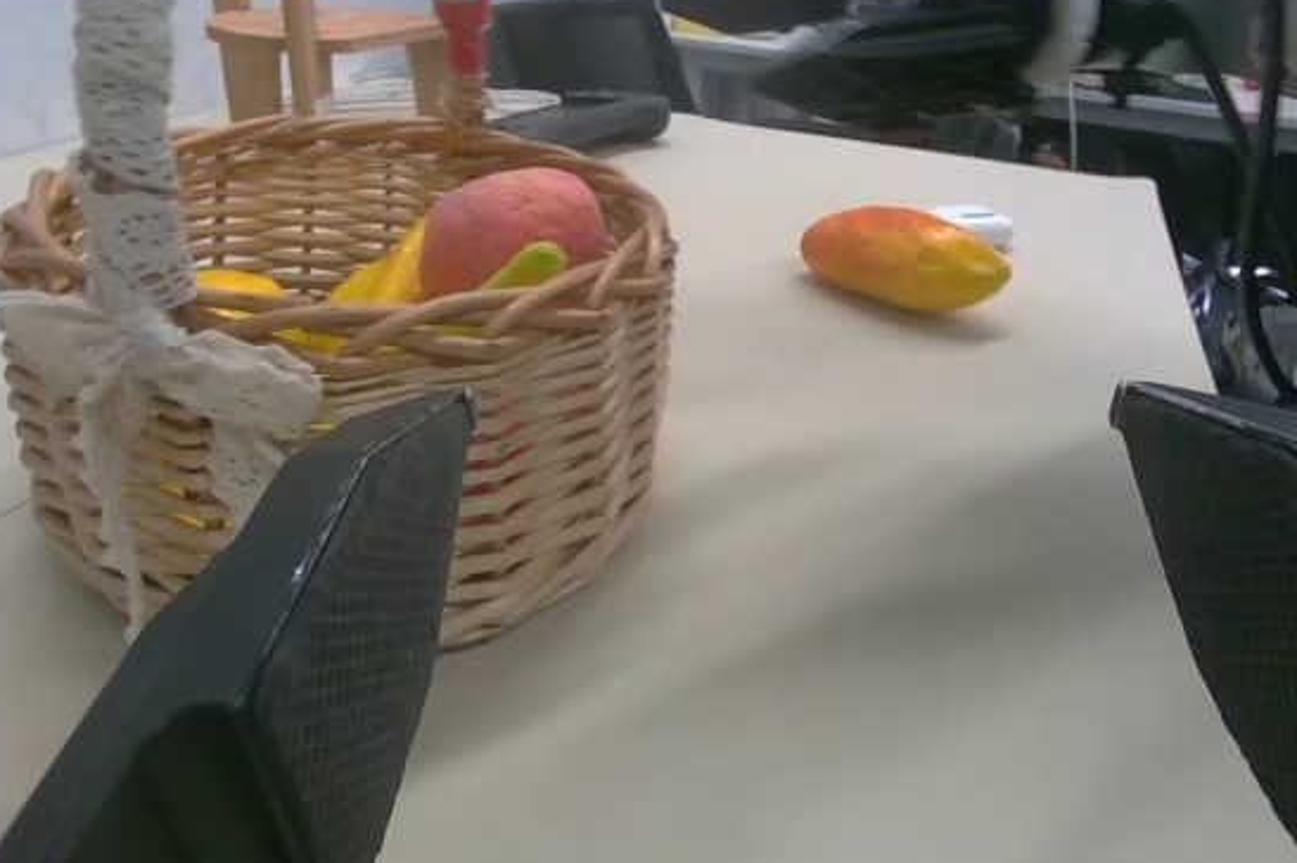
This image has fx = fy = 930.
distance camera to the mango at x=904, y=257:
48.5 centimeters
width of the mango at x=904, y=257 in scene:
5.2 centimeters
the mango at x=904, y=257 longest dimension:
10.9 centimeters
